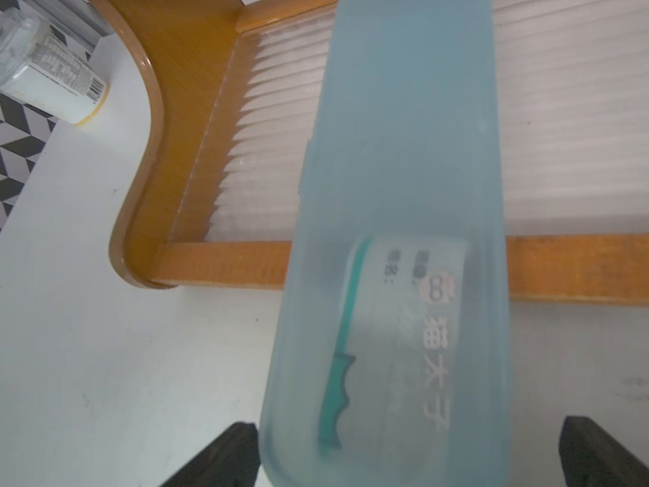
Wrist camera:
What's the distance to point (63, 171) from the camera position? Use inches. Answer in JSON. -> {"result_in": 13.3}
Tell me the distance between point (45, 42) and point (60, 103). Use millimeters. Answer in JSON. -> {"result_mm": 47}
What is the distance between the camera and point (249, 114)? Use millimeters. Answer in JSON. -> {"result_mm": 217}
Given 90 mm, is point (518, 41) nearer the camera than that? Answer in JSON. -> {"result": false}
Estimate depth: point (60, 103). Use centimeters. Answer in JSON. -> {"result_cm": 34.9}
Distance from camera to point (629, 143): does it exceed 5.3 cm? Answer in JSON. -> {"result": true}
